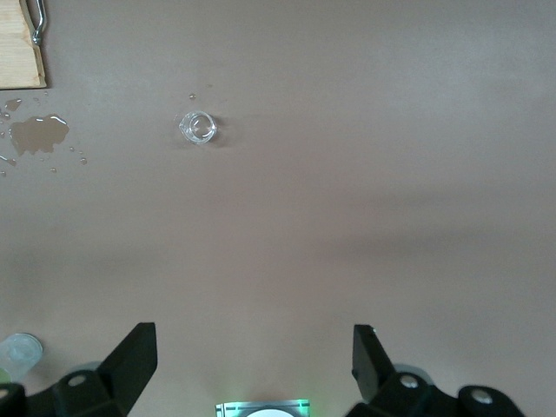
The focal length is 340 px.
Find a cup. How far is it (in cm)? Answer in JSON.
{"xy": [22, 347], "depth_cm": 61.8}
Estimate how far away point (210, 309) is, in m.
0.64
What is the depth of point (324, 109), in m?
0.56
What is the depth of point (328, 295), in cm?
64.6
